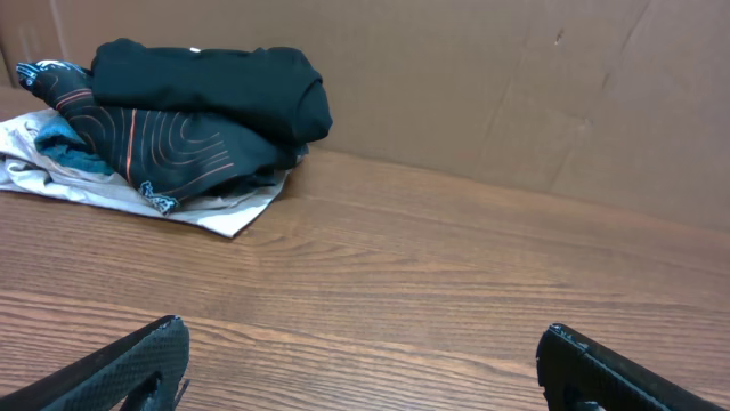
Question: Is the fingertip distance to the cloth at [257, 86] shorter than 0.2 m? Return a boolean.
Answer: false

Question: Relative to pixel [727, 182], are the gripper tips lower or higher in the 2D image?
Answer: lower

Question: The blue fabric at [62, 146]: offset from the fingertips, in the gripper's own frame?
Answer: 0.289 m to the left, 0.030 m down and 0.267 m forward

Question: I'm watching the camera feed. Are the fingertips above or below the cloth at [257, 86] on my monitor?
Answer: below

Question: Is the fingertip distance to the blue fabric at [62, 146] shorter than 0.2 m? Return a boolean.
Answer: false

